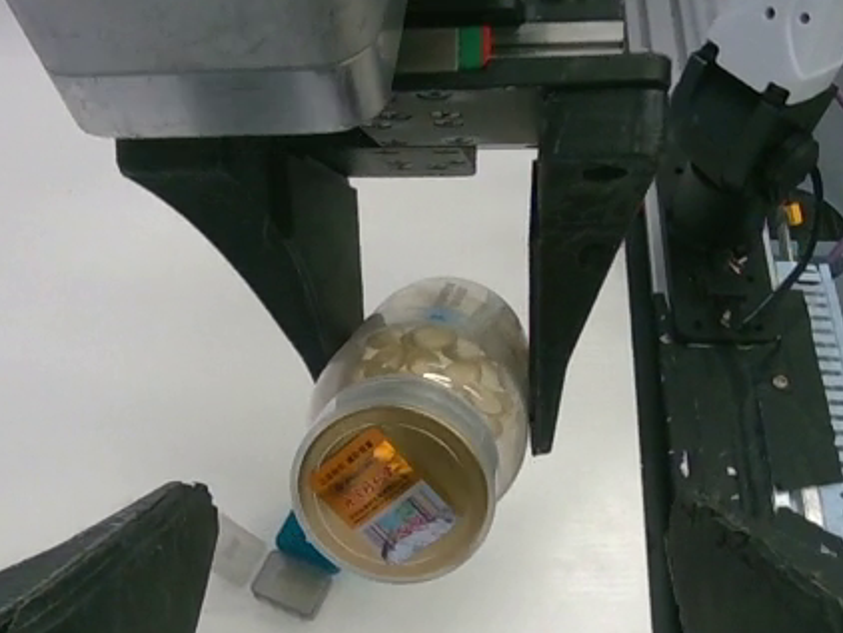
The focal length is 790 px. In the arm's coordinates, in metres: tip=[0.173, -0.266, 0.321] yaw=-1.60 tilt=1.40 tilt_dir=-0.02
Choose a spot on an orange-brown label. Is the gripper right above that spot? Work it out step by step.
Orange-brown label: pixel (368, 474)
Where the gripper would land: (440, 508)
Gap right in the picture ~ -0.013 m
Gap up in the picture ~ 0.007 m
Picture right, in the arm's axes = (cos(yaw), sin(yaw)) = (cos(-1.60), sin(-1.60)) = (-0.029, -1.000)
Picture up, in the arm's axes = (-sin(yaw), cos(yaw)) = (1.000, -0.029)
Move = gap right * picture right + gap up * picture up = -0.013 * (-0.029, -1.000) + 0.007 * (1.000, -0.029) = (0.007, 0.013) m
Target = tip + move = (0.173, -0.266) + (0.007, 0.013) = (0.180, -0.253) m
Distance to move = sqrt(0.007**2 + 0.013**2) = 0.015 m
Lined up (within 0.02 m)? 0.015 < 0.02, so yes
